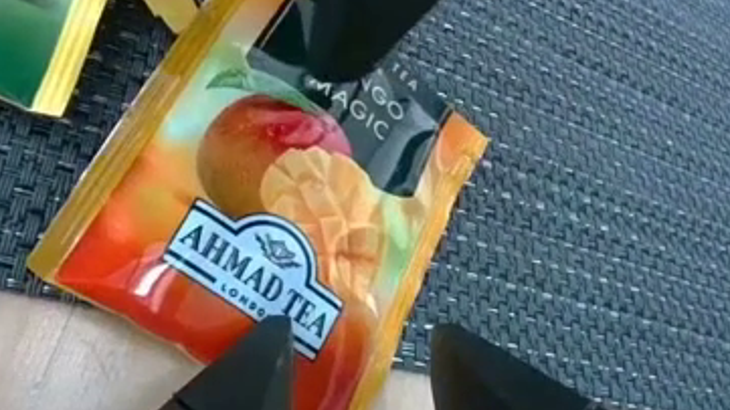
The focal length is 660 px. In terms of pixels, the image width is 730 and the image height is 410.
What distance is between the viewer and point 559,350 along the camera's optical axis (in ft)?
0.474

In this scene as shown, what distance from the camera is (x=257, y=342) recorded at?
9.4 centimetres

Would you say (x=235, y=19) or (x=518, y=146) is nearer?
(x=235, y=19)

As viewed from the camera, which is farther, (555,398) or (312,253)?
(312,253)

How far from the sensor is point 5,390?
3.43 inches

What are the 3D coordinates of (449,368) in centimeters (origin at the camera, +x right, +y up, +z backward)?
(1.2, -2.4, -9.5)

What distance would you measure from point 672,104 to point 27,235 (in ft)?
0.596

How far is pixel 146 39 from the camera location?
118 mm

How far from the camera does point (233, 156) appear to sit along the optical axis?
10.9cm

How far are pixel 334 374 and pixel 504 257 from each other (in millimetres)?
53

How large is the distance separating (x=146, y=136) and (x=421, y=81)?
0.069m

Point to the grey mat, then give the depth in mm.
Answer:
(625, 168), 180 mm

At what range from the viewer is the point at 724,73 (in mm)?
226

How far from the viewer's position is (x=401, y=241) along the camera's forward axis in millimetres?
128

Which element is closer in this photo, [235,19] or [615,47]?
[235,19]

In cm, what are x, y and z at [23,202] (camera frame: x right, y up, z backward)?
(-5.3, 0.0, -9.7)

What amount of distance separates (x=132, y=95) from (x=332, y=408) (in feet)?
0.212

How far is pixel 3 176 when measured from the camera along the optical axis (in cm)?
9.7
